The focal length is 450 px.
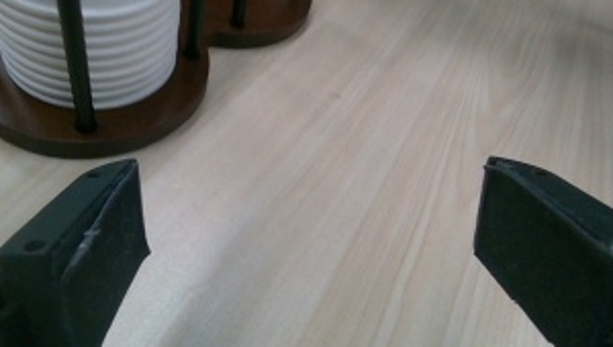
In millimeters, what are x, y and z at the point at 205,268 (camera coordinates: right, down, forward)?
(-37, 34, 159)

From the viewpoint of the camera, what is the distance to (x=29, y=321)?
2.44 inches

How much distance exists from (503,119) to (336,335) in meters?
0.169

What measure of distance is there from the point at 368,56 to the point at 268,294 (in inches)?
6.35

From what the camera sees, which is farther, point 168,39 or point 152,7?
point 168,39

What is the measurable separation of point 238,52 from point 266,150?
0.068 meters

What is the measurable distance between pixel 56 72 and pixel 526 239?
159mm

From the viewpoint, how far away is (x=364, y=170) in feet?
0.682

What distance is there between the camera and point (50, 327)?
63 mm

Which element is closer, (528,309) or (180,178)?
(528,309)

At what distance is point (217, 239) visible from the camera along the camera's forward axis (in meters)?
0.166

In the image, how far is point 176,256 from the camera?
158mm

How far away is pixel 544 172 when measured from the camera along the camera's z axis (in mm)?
91

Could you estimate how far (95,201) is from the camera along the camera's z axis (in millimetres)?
75

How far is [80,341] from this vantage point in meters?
0.067

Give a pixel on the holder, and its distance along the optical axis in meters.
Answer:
[142,111], 0.179 meters

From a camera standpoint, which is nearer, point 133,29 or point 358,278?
point 133,29

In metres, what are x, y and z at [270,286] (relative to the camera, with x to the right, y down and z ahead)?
(-0.013, 0.041, 0.161)
